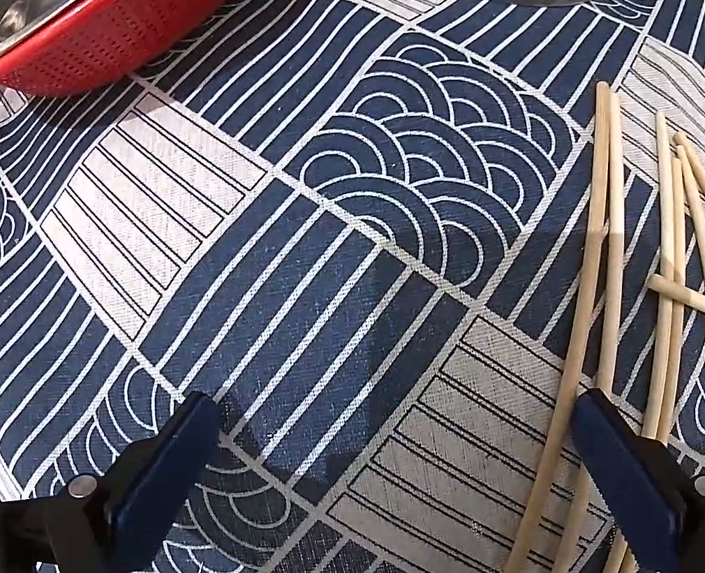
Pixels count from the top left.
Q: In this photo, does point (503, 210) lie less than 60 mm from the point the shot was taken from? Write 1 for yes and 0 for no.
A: 0
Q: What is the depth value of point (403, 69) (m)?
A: Approximately 0.138 m.
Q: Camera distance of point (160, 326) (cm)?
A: Depth: 12.7 cm.
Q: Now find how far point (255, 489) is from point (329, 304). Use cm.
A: That's roughly 5.9 cm.
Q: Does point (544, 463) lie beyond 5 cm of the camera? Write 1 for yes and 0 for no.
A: 1
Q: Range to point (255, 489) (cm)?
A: 11.3 cm.
